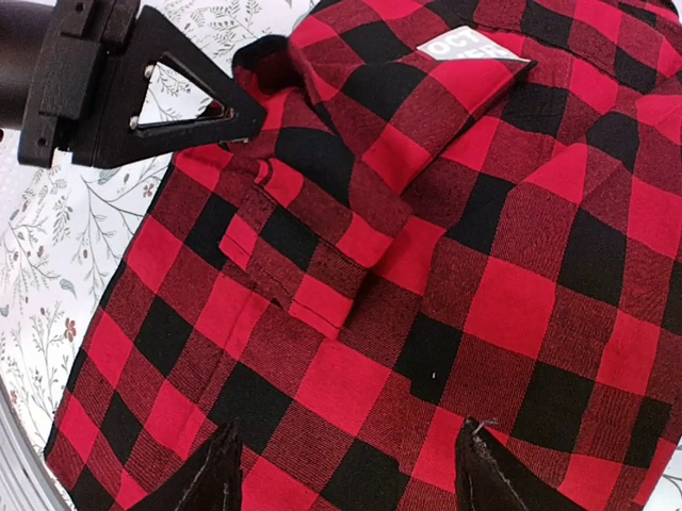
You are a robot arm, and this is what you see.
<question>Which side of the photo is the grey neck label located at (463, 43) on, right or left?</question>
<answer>right</answer>
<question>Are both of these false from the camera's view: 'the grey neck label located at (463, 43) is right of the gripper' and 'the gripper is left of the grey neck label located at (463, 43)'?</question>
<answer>no</answer>
